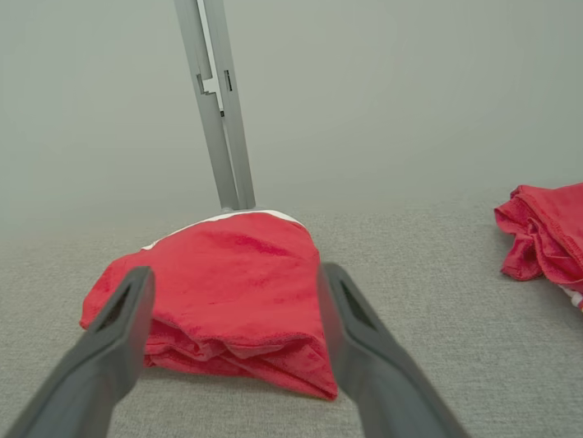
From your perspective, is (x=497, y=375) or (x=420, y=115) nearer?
(x=497, y=375)

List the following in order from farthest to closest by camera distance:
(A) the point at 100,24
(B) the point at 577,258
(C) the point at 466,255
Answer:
(A) the point at 100,24 > (C) the point at 466,255 > (B) the point at 577,258

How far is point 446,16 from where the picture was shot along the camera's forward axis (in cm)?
68.4

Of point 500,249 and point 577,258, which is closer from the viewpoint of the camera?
point 577,258

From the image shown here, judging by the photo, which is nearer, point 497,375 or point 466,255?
point 497,375

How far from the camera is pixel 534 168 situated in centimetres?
78.6

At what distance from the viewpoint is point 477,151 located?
2.545ft

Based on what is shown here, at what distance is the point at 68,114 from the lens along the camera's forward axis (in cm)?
77.7

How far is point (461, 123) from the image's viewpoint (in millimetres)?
756

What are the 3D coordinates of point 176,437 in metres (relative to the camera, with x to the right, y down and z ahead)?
(-0.065, 0.126, 0.220)

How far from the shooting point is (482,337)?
10.74 inches

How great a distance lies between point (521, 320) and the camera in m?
0.283

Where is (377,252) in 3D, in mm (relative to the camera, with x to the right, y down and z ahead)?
(73, 29, 371)

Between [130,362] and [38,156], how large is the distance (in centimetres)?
91.5

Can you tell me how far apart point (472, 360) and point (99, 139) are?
778mm

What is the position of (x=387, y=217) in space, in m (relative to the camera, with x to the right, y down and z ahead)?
(0.095, -0.001, 0.433)

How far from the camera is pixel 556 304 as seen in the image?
0.293m

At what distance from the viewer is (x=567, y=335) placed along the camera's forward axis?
0.884 feet

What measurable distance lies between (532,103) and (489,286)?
542mm

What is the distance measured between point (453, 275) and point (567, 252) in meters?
0.071

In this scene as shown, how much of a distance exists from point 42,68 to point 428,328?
2.691 feet

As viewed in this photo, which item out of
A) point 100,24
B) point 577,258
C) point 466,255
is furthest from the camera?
point 100,24

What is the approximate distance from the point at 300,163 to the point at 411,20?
28.6 centimetres
